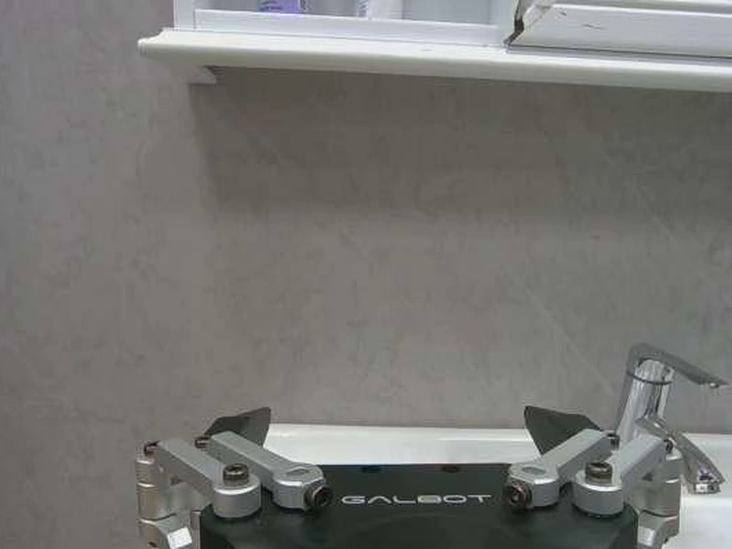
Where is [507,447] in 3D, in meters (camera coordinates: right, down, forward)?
(0.158, 0.193, 0.596)

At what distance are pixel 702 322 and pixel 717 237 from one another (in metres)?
0.096

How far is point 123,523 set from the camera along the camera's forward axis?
0.632m

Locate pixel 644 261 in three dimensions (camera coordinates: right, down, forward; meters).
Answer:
(0.307, -0.014, 0.593)

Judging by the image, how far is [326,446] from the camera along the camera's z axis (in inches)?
23.18

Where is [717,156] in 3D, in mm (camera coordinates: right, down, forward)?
(376, -126, 576)

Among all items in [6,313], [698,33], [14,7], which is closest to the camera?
[698,33]

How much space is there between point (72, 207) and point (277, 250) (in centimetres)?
21.9

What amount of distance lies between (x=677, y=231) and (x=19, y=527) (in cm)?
82.9

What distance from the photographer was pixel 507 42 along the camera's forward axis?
1.467ft

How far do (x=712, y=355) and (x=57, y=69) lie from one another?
773 mm

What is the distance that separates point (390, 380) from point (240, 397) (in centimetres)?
17.1

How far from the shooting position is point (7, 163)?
56.3 cm

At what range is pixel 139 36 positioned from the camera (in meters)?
0.547

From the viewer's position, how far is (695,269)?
1.957 feet

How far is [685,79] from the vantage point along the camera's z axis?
0.454m

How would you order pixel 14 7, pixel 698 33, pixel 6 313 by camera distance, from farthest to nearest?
pixel 6 313, pixel 14 7, pixel 698 33

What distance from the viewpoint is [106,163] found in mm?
564

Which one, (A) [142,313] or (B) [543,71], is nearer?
(B) [543,71]

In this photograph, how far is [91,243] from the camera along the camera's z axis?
1.892 feet

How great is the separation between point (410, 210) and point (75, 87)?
1.190ft

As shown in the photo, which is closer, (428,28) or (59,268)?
(428,28)

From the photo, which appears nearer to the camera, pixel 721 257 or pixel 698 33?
pixel 698 33
